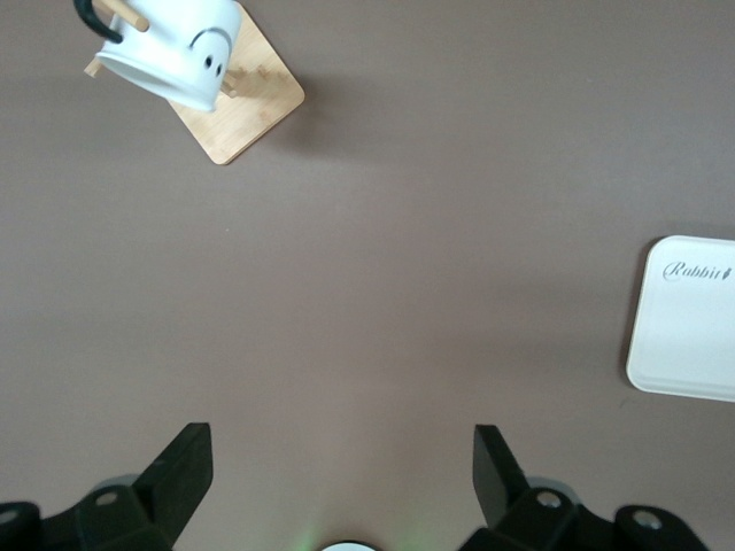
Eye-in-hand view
<question>Is the cup at (177,60) less than 0.18 meters from the gripper's fingertips? Reply YES or NO.</question>
<answer>NO.</answer>
